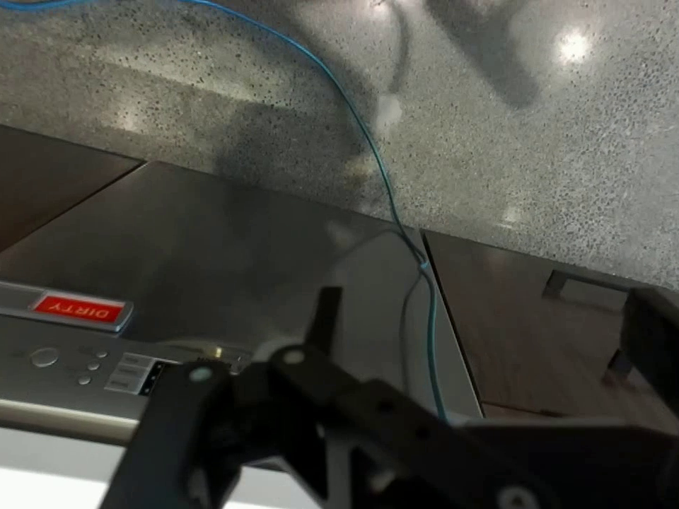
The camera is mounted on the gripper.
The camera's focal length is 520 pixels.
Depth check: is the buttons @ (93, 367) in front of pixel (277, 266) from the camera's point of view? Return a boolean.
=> True
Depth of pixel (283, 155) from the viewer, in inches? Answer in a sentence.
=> The distance from the camera to pixel (283, 155) is 46.1 inches.
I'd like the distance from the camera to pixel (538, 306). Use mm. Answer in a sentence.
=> Pixel (538, 306) sits 931 millimeters from the camera.
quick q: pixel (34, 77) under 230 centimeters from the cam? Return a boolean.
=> True
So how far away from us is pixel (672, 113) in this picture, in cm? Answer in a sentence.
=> From the lens, pixel (672, 113) is about 110.7 centimeters away.
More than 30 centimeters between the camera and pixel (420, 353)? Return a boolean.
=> True
